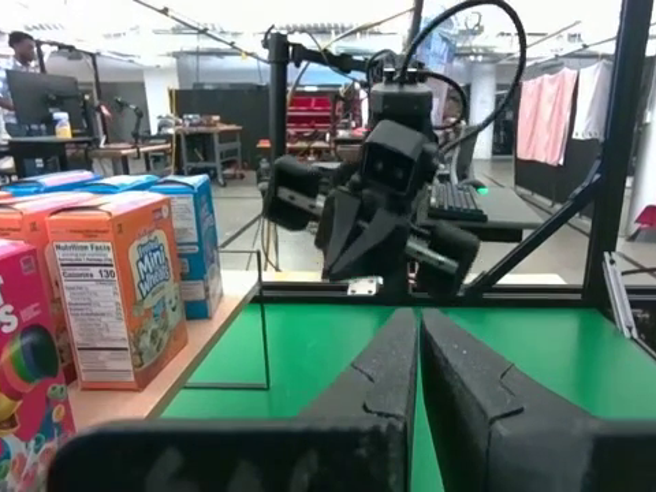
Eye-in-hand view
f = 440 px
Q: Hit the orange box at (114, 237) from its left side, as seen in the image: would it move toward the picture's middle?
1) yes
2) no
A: 1
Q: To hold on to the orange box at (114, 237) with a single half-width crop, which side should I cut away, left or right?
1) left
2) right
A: 2
